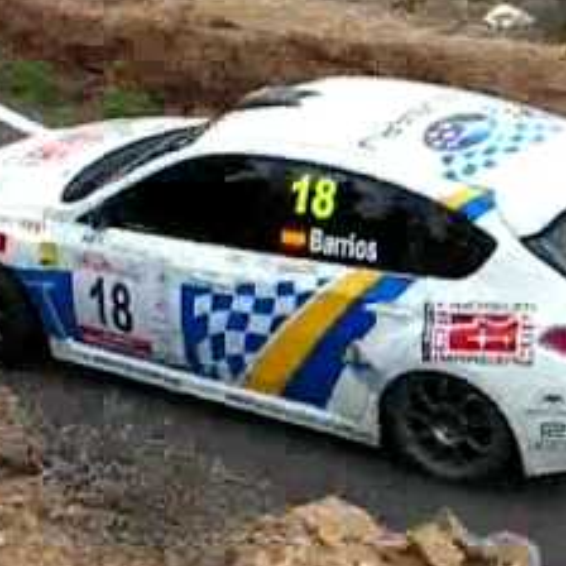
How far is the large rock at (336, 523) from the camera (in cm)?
746.7
